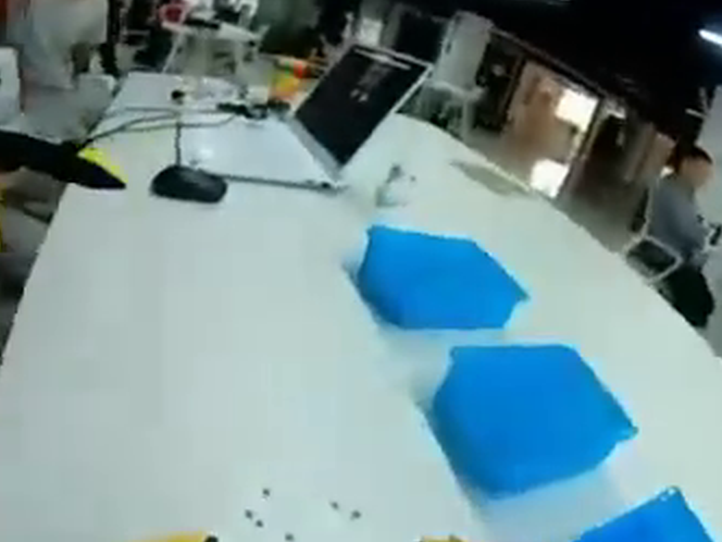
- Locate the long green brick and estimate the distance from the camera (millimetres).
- I can't see the long green brick here.
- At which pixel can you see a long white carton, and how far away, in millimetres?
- I can't see the long white carton here.
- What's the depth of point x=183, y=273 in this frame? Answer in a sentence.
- From the viewpoint of this photo, point x=183, y=273 is 418mm away.
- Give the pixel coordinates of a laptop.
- x=357, y=105
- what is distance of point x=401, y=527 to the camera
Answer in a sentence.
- Point x=401, y=527 appears at a camera distance of 261mm.
